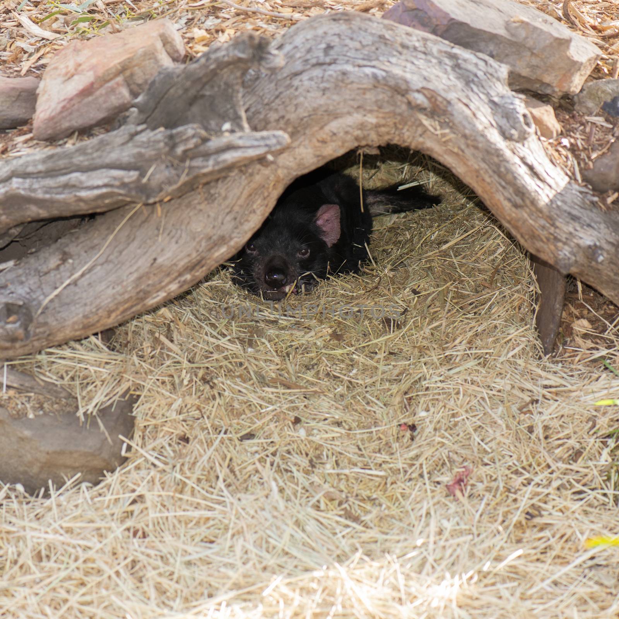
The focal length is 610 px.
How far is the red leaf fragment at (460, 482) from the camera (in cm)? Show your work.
Edges: (464, 465), (453, 496)
True span ≈ 16.5 cm
Apparent span = sqrt((464 - 453)^2 + (496 - 465)^2) = 33 px
Distance = focal length * true span / apparent span = 610 * 16.5 / 33 = 305.0 cm
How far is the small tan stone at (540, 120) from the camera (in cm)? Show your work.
Edges: (529, 96), (551, 139)
True span ≈ 24.6 cm
Apparent span = sqrt((551 - 529)^2 + (139 - 96)^2) = 48 px
Distance = focal length * true span / apparent span = 610 * 24.6 / 48 = 312.6 cm
